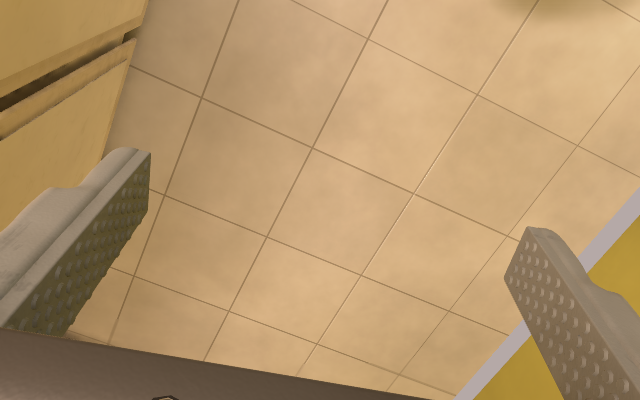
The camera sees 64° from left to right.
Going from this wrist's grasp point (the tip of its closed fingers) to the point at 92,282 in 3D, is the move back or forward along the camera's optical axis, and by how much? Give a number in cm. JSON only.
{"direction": "back", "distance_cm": 3.7}

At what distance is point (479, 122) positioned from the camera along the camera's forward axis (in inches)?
49.83

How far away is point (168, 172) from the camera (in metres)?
1.345

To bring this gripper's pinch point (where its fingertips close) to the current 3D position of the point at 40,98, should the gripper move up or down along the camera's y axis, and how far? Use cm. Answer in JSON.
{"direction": "up", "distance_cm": 15.6}

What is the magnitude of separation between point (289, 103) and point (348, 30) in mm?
222

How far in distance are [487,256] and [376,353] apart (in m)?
0.480

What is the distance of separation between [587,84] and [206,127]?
0.931m

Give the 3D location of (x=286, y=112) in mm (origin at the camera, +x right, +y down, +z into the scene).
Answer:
(-83, -216, 1262)

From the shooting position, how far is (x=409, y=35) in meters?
1.170

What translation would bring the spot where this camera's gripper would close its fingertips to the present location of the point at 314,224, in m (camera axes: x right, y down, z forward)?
(-0.020, 0.062, 1.260)

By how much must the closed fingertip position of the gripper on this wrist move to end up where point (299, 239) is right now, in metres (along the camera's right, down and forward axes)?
(-0.063, 0.106, 1.284)

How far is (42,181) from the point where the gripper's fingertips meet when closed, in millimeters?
901

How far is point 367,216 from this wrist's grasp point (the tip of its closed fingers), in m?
1.252

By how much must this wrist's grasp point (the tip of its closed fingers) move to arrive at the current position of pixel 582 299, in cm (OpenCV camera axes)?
(5.7, 1.8, -3.2)

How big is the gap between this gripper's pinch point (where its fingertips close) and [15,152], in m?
0.740

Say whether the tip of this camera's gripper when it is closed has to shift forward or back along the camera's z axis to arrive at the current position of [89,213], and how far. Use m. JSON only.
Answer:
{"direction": "back", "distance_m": 0.042}

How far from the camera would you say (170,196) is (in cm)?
137.8

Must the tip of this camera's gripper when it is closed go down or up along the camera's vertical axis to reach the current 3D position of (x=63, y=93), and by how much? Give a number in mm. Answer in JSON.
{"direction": "up", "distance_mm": 181}

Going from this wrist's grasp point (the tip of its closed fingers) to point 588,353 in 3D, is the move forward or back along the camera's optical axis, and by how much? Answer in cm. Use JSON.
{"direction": "back", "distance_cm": 4.1}

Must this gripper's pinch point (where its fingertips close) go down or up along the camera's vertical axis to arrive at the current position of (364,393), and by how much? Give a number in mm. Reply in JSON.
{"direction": "down", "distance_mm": 19}
